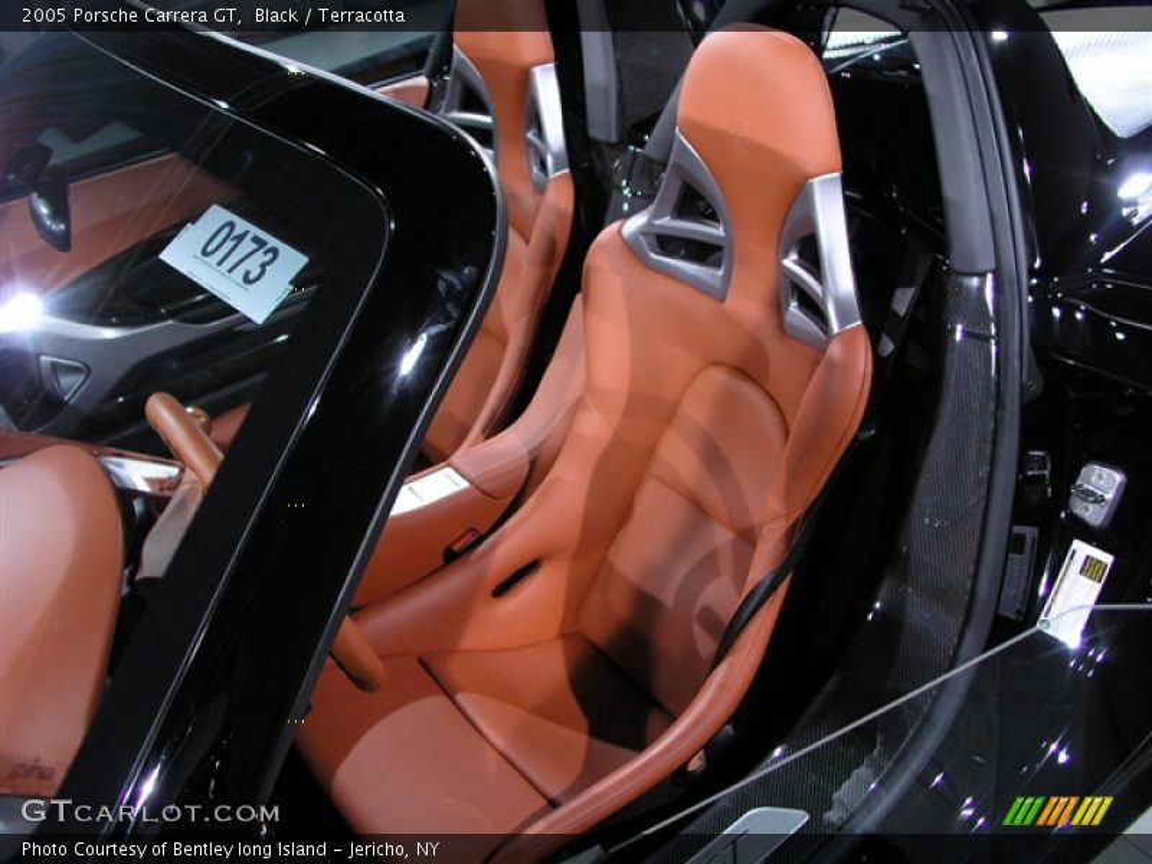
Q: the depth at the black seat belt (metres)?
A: 1.76
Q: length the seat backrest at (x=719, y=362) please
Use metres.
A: 0.89
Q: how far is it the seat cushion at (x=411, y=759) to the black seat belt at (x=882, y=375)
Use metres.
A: 0.75
